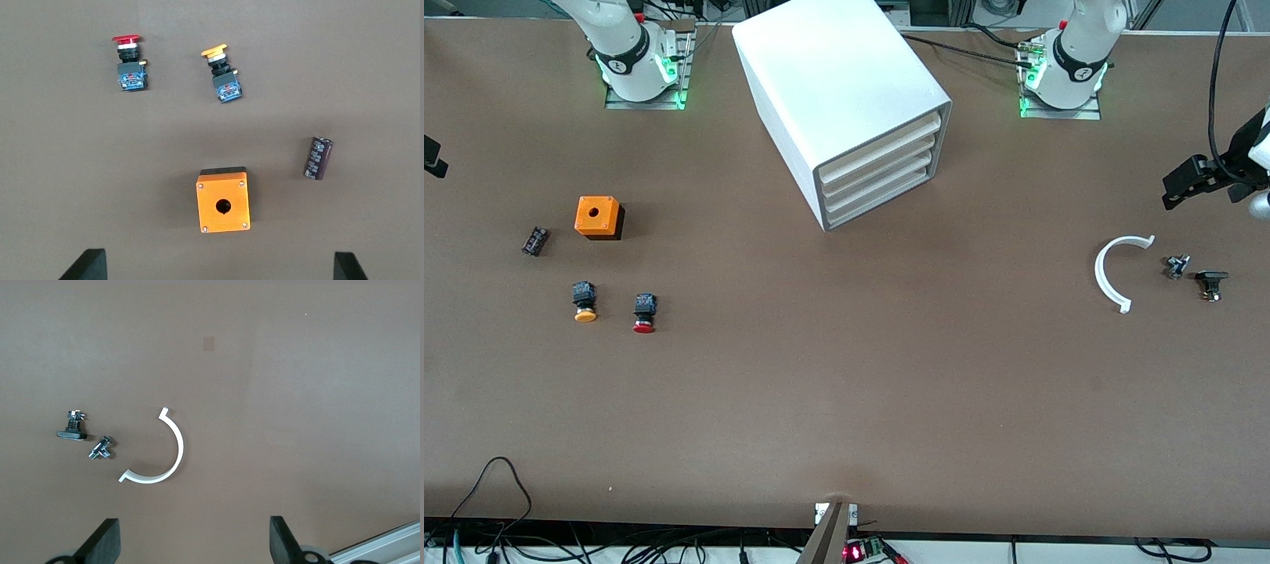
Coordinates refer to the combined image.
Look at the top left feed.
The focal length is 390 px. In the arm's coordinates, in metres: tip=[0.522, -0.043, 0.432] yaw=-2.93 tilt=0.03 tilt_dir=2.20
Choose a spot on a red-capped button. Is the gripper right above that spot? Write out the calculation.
Red-capped button: pixel (129, 63)
Spot straight below the gripper: (236, 119)
Error right in the image ≈ -0.151 m
Error up in the image ≈ 0.089 m
Image right, in the arm's axes = (cos(yaw), sin(yaw)) = (cos(-2.93), sin(-2.93)) = (-0.978, -0.210)
Image up, in the arm's axes = (-sin(yaw), cos(yaw)) = (0.210, -0.978)
Move = error right × image right + error up × image up = -0.151 × (-0.978, -0.210) + 0.089 × (0.210, -0.978) = (0.166, -0.055) m
New position = tip + move = (0.522, -0.043) + (0.166, -0.055) = (0.688, -0.098) m
Distance to move = √(0.166² + (-0.055)²) = 0.175 m
Lined up (within 0.02 m)? 0.175 ≥ 0.02, so no
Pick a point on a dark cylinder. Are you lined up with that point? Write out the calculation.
Dark cylinder: pixel (317, 158)
Spot straight below the gripper: (236, 119)
Error right in the image ≈ 0.120 m
Error up in the image ≈ -0.059 m
Image right, in the arm's axes = (cos(yaw), sin(yaw)) = (cos(-2.93), sin(-2.93)) = (-0.978, -0.210)
Image up, in the arm's axes = (-sin(yaw), cos(yaw)) = (0.210, -0.978)
Move = error right × image right + error up × image up = 0.120 × (-0.978, -0.210) + (-0.059) × (0.210, -0.978) = (-0.130, 0.033) m
New position = tip + move = (0.522, -0.043) + (-0.130, 0.033) = (0.392, -0.010) m
Distance to move = √((-0.130)² + 0.033²) = 0.134 m
Lined up (within 0.02 m)? 0.134 ≥ 0.02, so no
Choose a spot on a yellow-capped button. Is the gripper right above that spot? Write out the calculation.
Yellow-capped button: pixel (222, 74)
Spot straight below the gripper: (236, 119)
Error right in the image ≈ -0.019 m
Error up in the image ≈ 0.070 m
Image right, in the arm's axes = (cos(yaw), sin(yaw)) = (cos(-2.93), sin(-2.93)) = (-0.978, -0.210)
Image up, in the arm's axes = (-sin(yaw), cos(yaw)) = (0.210, -0.978)
Move = error right × image right + error up × image up = -0.019 × (-0.978, -0.210) + 0.070 × (0.210, -0.978) = (0.033, -0.064) m
New position = tip + move = (0.522, -0.043) + (0.033, -0.064) = (0.555, -0.107) m
Distance to move = √(0.033² + (-0.064)²) = 0.072 m
Lined up (within 0.02 m)? 0.072 ≥ 0.02, so no
